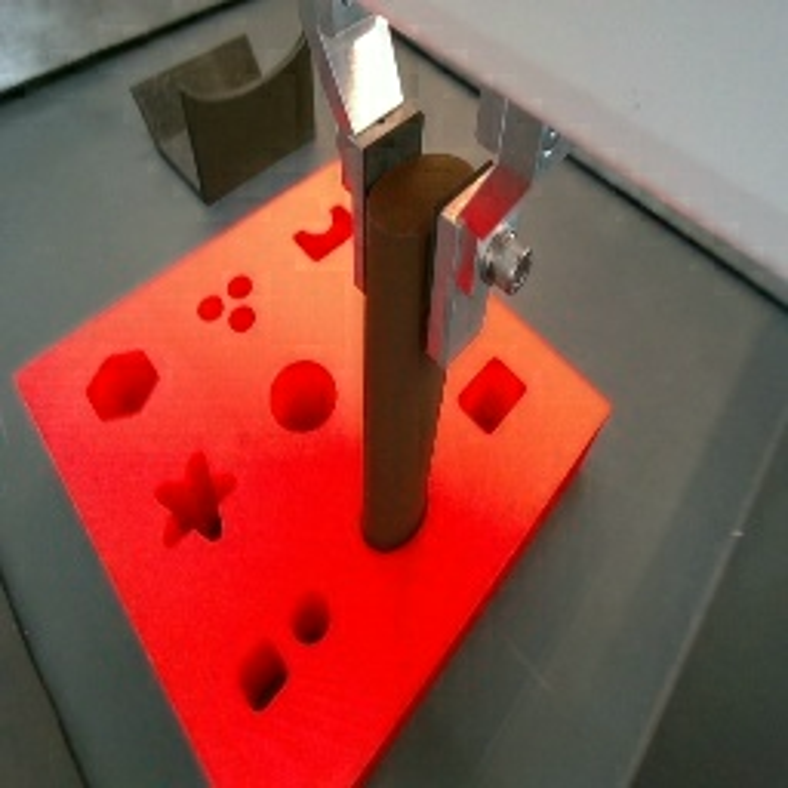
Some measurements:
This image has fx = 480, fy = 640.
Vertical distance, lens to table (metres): 0.256
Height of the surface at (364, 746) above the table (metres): 0.048
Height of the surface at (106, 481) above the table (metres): 0.050
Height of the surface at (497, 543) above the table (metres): 0.049
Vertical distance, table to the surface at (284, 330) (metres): 0.052
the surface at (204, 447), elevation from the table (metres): 0.051
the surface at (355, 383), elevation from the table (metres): 0.051
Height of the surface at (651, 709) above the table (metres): 0.000
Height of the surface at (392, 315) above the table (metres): 0.157
